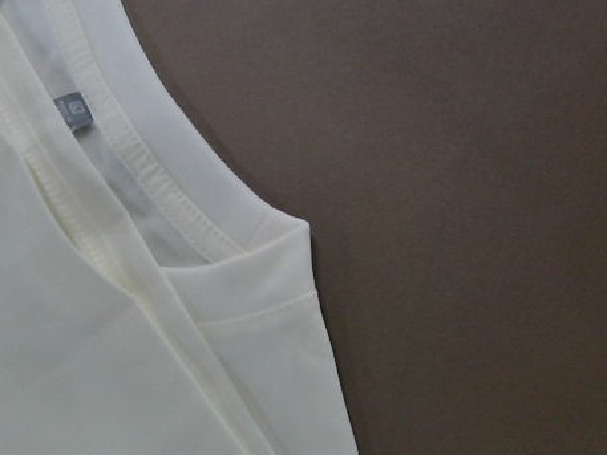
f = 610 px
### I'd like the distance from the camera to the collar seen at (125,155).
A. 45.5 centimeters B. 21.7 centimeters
B

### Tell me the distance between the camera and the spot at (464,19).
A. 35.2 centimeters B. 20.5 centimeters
B

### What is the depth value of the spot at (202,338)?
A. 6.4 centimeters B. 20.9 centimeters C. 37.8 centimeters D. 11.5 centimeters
B

